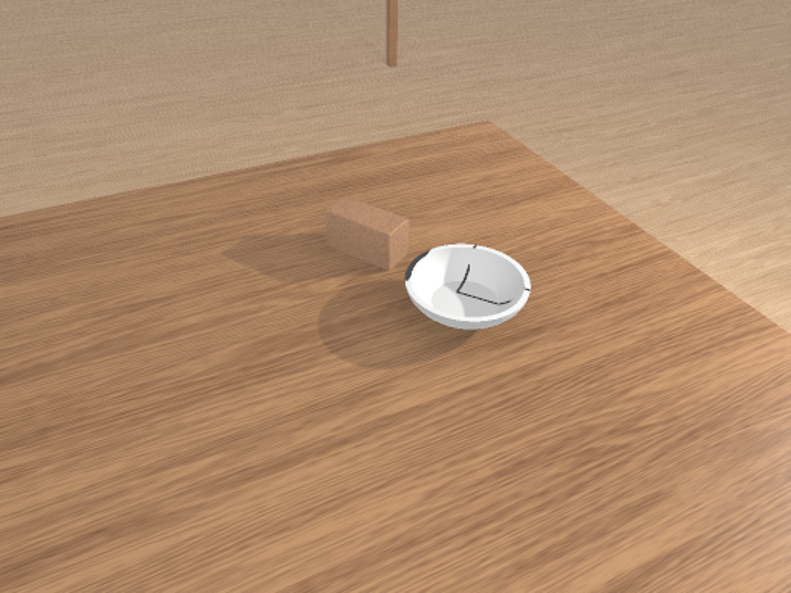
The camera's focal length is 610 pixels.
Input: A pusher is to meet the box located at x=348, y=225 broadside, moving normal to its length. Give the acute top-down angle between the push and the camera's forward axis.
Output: 33°
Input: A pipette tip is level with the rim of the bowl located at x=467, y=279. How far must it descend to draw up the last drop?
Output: 1.9 cm
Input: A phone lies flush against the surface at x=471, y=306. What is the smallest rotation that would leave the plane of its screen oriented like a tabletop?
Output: 0°
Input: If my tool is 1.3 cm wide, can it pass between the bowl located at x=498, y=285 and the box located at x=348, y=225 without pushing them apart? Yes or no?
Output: yes
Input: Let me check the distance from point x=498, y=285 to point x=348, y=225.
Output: 11.6 cm
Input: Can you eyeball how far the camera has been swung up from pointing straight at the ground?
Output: 51°
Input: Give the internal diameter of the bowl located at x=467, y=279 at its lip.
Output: 7.4 cm
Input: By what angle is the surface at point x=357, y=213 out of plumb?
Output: 88°
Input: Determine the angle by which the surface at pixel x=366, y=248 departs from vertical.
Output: 0°
